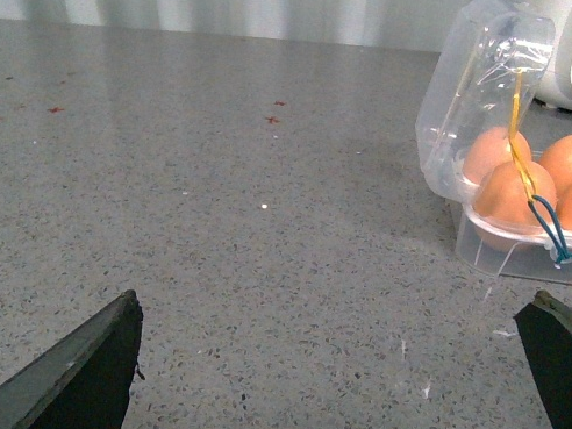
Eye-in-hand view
What is the distance between the camera and the spot at column 309, row 214? No need to be exact.
about 12 inches
Along the viewing direction, how far away is the spot at column 119, row 404? No need to be exact.
about 4 inches
Straight-line distance, the spot at column 119, row 404 to the spot at column 221, row 99? No need to be exact.
about 17 inches
how far away is the spot at column 560, row 365 from the camera in this shot
No need to be exact.
about 3 inches
